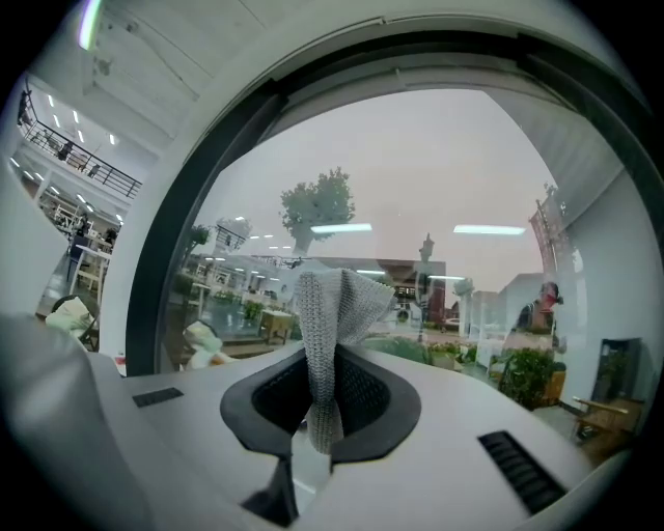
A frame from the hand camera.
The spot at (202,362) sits 41 inches from the camera.
